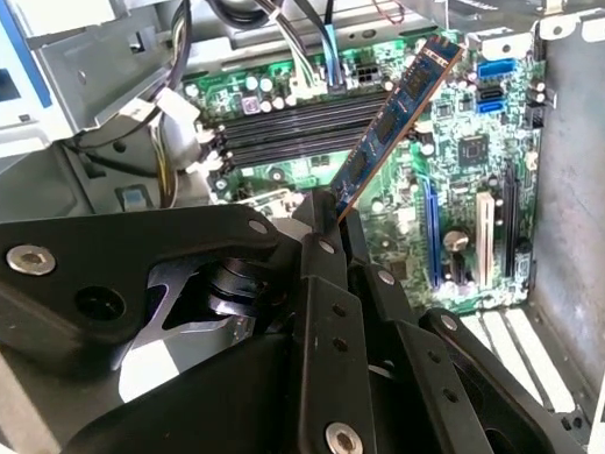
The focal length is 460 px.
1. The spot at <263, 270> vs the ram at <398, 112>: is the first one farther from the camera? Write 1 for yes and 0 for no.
0
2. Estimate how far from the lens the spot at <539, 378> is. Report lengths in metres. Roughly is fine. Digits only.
0.34
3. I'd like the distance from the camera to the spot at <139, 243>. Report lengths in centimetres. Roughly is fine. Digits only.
9
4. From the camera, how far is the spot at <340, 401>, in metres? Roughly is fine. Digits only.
0.07
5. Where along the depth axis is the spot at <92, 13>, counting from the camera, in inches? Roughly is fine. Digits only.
6
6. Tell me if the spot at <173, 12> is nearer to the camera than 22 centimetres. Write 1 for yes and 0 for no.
0
